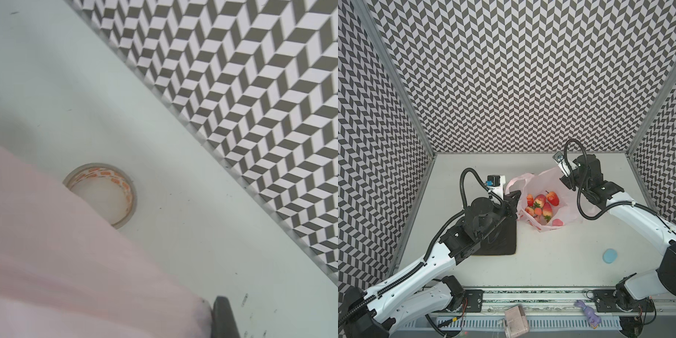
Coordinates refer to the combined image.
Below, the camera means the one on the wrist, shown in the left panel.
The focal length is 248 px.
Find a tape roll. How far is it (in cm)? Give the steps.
Location: (100, 192)
Edges: (79, 166), (132, 211)
Size in the image = √((132 − 79)² + (211 − 166)²) = 70 px
Real size ≈ 8.9 cm
Depth = focal length × real size ÷ size in the image = 248 × 8.9 ÷ 70 = 31.5 cm
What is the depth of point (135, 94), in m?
0.460
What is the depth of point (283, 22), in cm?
30.7
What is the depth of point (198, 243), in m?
0.374
